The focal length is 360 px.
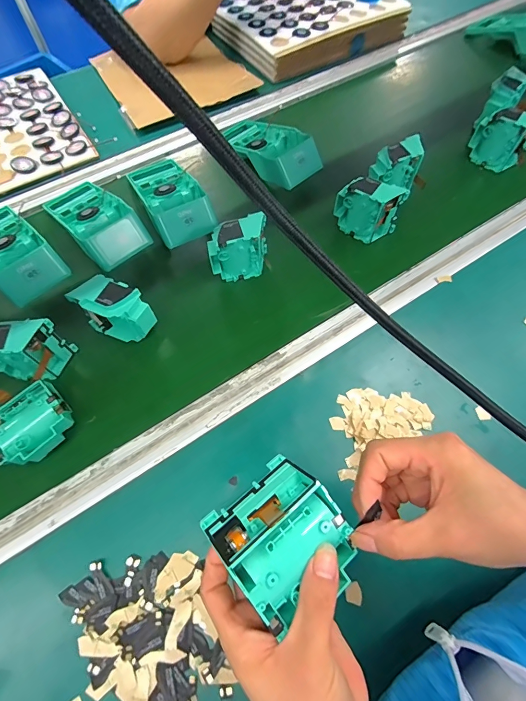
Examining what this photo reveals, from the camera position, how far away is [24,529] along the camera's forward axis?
1.160ft

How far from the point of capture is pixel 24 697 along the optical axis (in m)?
0.30

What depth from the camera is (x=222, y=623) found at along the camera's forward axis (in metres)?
0.22

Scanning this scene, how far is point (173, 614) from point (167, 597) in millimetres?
15

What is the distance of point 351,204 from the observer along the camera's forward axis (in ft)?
1.59

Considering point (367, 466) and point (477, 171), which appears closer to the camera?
point (367, 466)

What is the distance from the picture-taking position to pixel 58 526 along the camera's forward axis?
35.4 cm

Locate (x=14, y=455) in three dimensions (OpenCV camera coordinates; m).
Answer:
(-0.245, 0.104, 0.356)

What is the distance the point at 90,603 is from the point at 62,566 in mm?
43

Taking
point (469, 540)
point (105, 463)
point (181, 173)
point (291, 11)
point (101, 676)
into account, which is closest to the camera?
point (469, 540)

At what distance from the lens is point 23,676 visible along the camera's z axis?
306 millimetres

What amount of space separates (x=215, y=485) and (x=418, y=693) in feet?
0.72

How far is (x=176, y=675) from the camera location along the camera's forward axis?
0.30m

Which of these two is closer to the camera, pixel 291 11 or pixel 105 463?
pixel 105 463

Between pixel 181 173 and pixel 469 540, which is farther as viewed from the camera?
pixel 181 173

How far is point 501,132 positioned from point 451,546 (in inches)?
23.32

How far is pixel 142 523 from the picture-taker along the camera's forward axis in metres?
0.35

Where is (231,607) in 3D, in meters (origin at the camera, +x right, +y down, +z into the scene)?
(-0.020, 0.160, 0.225)

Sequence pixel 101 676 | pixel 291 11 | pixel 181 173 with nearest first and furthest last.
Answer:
pixel 101 676 → pixel 181 173 → pixel 291 11

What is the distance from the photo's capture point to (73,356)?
441 mm

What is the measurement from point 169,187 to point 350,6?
549mm

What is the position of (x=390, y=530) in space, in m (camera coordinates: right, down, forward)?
(0.075, 0.106, 0.212)

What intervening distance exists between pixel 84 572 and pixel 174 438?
14.2cm
